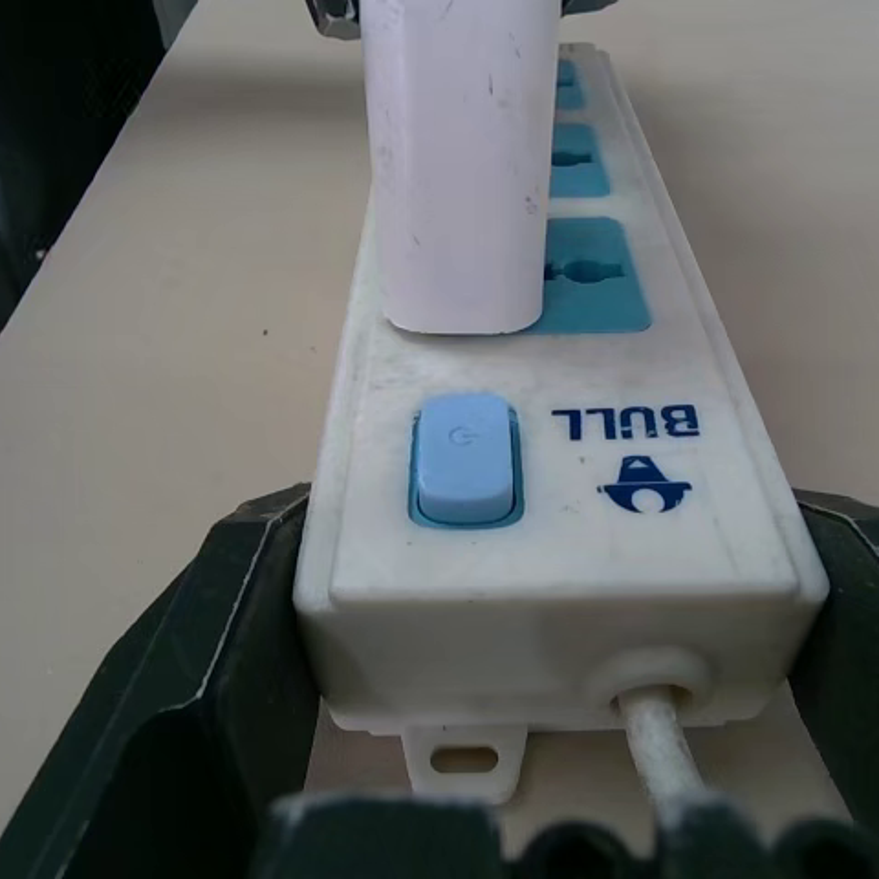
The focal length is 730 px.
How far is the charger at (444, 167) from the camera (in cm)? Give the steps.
Actual size ~ 2.2 cm
Opposite edges: (372, 167), (550, 167)
Size in the image = 550 - 372 = 178 px
Distance = focal length * actual size / size in the image = 730 * 2.2 / 178 = 9.0 cm
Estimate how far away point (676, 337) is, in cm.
10.0
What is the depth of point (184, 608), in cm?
6.7
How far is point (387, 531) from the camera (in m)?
0.077
